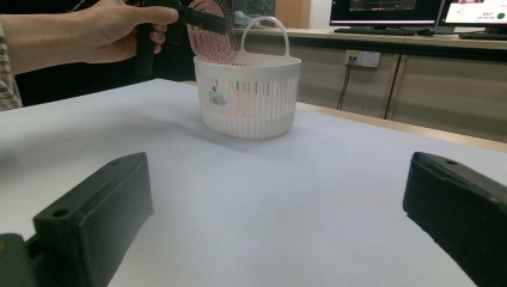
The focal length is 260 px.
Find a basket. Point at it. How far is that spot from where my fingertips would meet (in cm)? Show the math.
Where the fingertips would meet: pixel (273, 158), depth ≈ 11.2 cm
Basket: pixel (246, 87), depth ≈ 32.3 cm
Forward = object depth - fingertip depth = 32.3 - 11.2 = 21.1 cm
Right of the fingertips ≈ -1.6 cm
Down from the fingertips ≈ -7.5 cm
Straight-line distance = √(forward² + right² + down²) = √(21.1² + (-1.6)² + (-7.5)²) = 22.5 cm
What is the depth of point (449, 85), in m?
1.24
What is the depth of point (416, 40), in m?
1.22
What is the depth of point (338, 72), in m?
1.46
